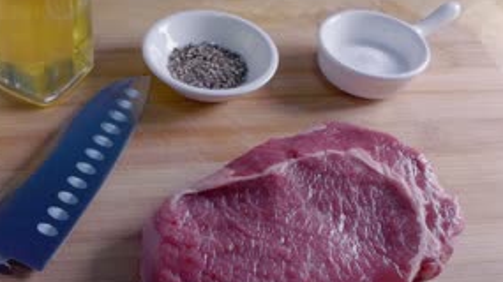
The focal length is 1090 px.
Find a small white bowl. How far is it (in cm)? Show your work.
Pixel: (376, 50)
Edge pixels: (320, 66), (457, 16)
Size in pixels = √((457 − 320)² + (66 − 16)²) = 146 px
Actual size ≈ 9.0 cm
Depth = focal length × actual size ÷ size in pixels = 1090 × 9.0 ÷ 146 = 67.2 cm
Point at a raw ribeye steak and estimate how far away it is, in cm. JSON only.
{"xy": [297, 240], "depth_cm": 54.8}
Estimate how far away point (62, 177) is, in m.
0.578
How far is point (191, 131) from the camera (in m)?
0.622
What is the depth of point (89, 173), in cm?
58.4
